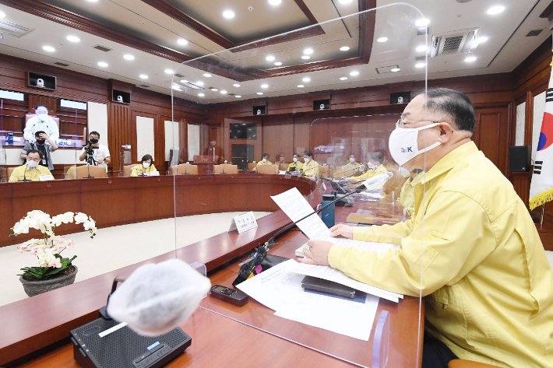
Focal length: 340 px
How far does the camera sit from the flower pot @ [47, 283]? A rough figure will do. About 194 centimeters from the camera.
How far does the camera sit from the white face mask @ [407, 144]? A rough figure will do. About 84 centimeters from the camera.
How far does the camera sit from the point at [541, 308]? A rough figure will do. About 81 centimeters from the camera.
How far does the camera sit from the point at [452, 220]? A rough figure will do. About 75 centimeters from the camera.
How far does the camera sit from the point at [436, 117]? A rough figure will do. About 84 centimeters from the camera.
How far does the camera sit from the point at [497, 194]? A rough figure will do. About 78 centimeters from the camera.
